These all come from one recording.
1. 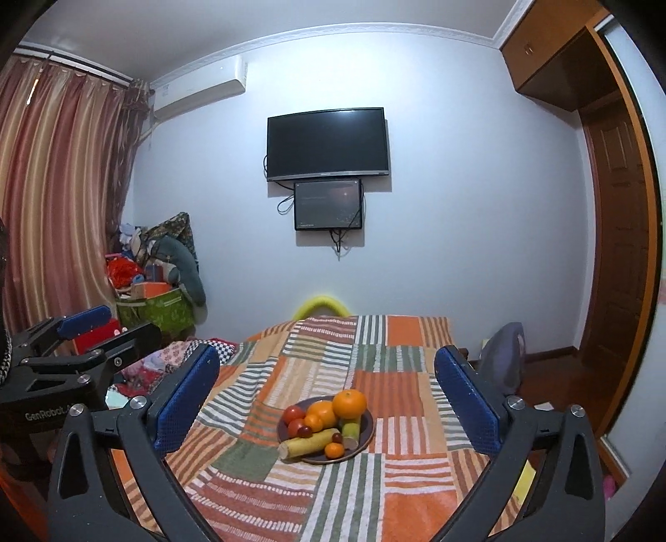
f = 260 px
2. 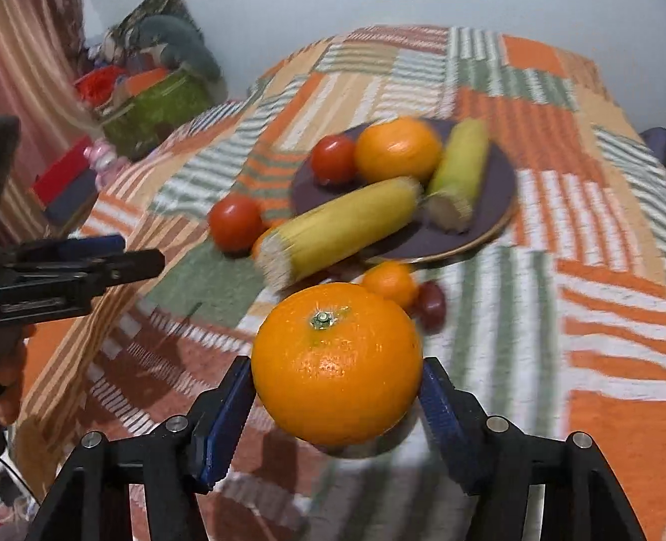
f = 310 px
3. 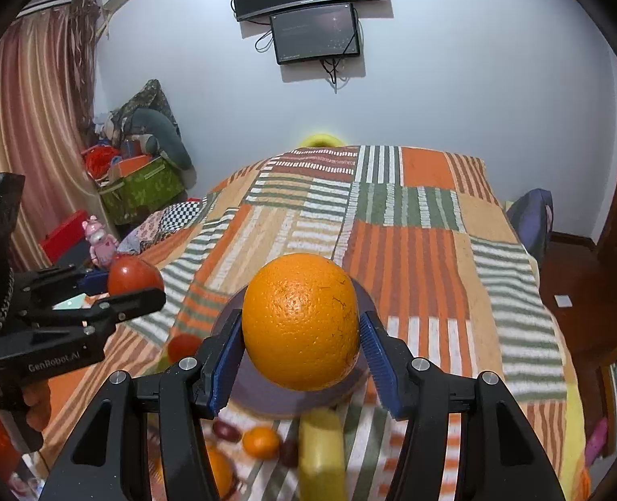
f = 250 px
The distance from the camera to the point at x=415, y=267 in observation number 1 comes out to 4.9 ft.
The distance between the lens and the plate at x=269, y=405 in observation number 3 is 0.7 ft.
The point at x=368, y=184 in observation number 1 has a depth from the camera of 4.7 ft.
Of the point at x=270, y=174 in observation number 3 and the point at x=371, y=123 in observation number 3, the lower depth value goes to the point at x=270, y=174 in observation number 3.
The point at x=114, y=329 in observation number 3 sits 0.3 ft from the camera.
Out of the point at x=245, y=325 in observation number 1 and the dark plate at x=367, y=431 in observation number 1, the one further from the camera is the point at x=245, y=325 in observation number 1.
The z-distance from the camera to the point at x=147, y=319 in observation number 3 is 1.0 ft.
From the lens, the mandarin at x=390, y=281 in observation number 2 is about 0.5 ft away.
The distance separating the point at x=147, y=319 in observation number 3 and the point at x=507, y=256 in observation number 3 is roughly 1.9 ft.
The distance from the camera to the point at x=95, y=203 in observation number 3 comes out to 3.9 ft.
